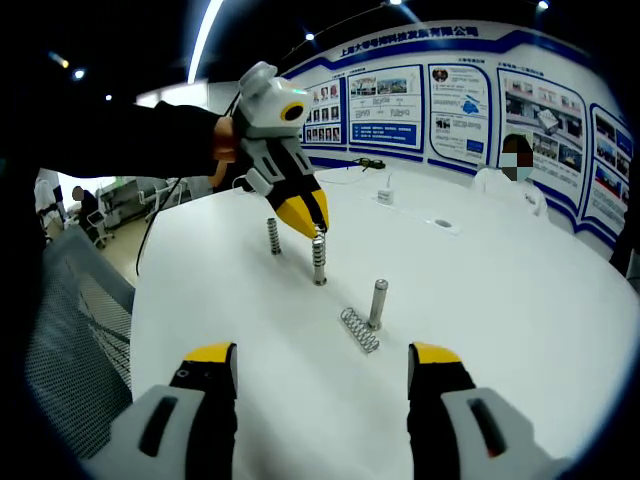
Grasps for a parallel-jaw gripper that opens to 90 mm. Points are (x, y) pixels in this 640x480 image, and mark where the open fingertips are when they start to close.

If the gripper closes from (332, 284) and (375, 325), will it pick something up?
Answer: No

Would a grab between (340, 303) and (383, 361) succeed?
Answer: Yes

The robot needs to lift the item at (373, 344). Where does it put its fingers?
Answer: [[336, 307], [385, 357]]

